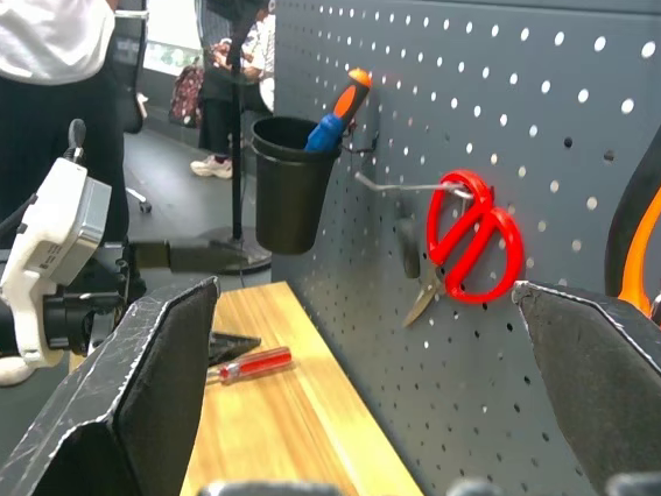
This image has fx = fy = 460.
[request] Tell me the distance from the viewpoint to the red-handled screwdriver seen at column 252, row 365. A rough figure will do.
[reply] About 52 cm from the camera.
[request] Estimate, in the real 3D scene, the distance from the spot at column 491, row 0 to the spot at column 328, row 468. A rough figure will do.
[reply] It's about 40 cm.
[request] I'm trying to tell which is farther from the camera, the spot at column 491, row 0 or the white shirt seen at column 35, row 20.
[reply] the white shirt seen at column 35, row 20
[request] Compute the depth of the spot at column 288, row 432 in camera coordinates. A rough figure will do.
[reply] It's about 46 cm away.
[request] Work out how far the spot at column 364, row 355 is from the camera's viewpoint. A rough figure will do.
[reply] 50 cm from the camera.
